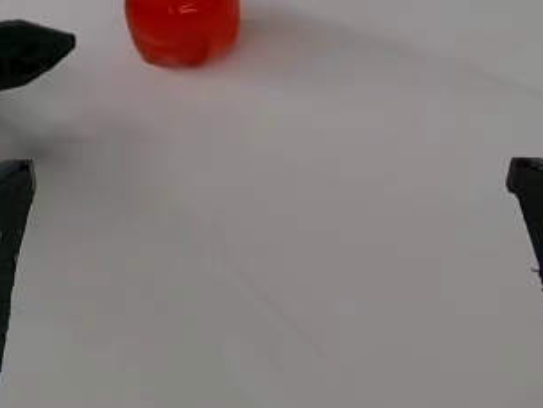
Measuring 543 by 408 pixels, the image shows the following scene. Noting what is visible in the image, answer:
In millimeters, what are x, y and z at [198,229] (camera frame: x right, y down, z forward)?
(-29, 10, 277)

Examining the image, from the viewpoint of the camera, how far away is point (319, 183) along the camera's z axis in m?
0.29

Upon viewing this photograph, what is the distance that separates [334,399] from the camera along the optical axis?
0.23 metres

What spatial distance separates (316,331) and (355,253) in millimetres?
37

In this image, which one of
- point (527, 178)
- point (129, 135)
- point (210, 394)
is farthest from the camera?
point (129, 135)

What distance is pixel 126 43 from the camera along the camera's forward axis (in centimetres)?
37.7

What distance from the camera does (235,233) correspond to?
275mm

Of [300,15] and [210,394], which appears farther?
[300,15]

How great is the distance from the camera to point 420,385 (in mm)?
227

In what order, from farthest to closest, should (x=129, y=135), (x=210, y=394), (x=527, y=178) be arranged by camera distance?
(x=129, y=135)
(x=210, y=394)
(x=527, y=178)

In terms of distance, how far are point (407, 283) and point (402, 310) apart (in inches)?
0.47

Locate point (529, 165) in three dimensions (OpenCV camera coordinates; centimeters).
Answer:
(3.6, -0.6, 10.3)

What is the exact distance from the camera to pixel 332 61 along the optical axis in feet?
1.17

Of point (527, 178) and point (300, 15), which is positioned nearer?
point (527, 178)

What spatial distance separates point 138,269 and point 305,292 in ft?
0.20

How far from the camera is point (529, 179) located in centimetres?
10.2

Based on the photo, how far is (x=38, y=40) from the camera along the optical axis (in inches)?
10.60

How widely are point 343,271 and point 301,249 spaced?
0.057 feet

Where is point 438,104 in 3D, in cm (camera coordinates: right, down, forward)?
(7.5, -4.6, 32.6)

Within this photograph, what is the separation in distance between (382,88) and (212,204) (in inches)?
4.23

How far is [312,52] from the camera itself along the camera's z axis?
1.192ft

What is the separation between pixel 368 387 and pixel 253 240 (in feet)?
0.23
